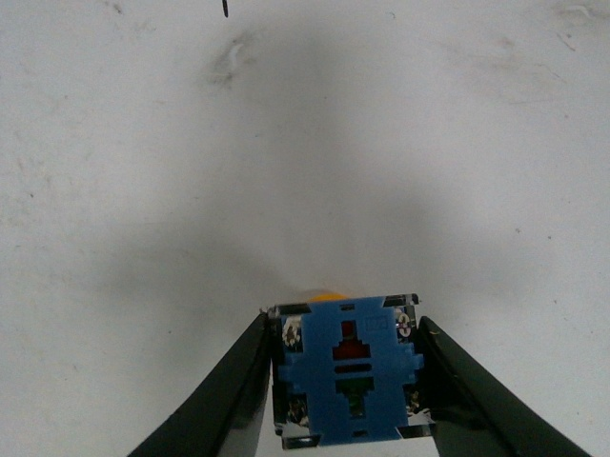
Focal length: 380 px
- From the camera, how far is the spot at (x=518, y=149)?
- ~0.178 meters
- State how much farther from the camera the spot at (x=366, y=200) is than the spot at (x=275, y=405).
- ~0.087 meters
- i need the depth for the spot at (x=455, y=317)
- ~0.163 meters
